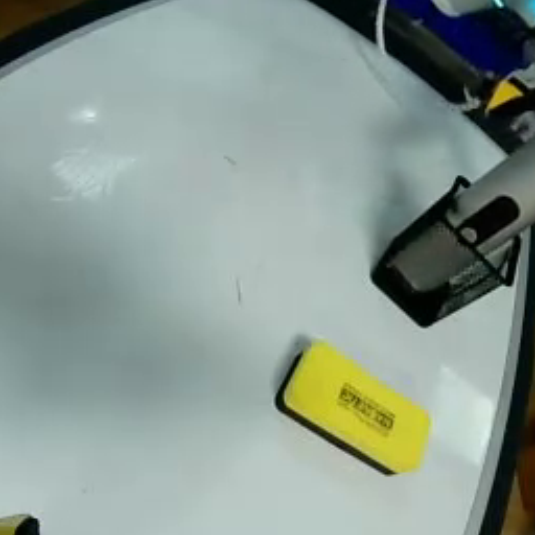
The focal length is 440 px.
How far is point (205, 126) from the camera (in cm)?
36.1
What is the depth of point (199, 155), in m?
0.344
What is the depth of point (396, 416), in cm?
29.8
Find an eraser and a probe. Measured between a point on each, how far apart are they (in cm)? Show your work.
Eraser: pixel (354, 408), depth ≈ 28.8 cm
Probe: pixel (527, 195), depth ≈ 25.9 cm
Offset across the image ≈ 18.7 cm
Depth offset = 28.8 - 25.9 = 2.9 cm
Distance = √(offset across the image² + depth offset²) = √(18.7² + 2.9²) = 18.9 cm
